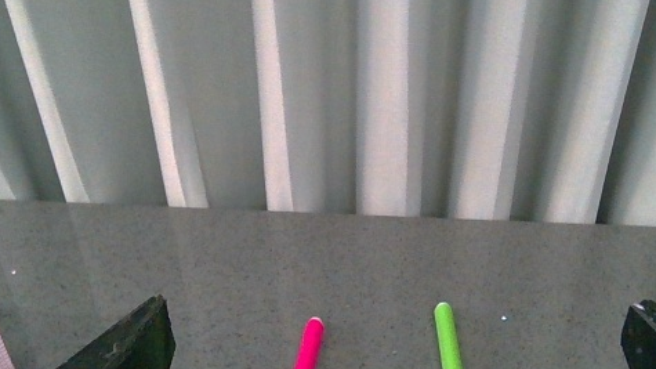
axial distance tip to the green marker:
0.229 meters
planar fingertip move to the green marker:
Right by 0.075 meters, down by 0.262 meters
